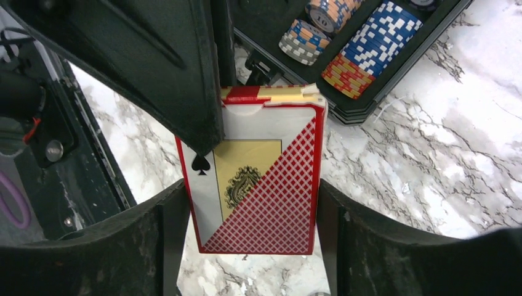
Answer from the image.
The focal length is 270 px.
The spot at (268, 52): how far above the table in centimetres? 5 centimetres
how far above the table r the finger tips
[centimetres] 15 centimetres
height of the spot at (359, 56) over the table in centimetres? 7 centimetres
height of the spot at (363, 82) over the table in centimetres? 6 centimetres
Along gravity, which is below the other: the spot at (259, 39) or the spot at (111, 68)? the spot at (259, 39)
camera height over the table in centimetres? 29 centimetres
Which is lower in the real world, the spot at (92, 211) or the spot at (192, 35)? the spot at (92, 211)
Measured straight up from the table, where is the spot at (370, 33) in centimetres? 7 centimetres
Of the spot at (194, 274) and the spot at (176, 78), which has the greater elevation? the spot at (176, 78)
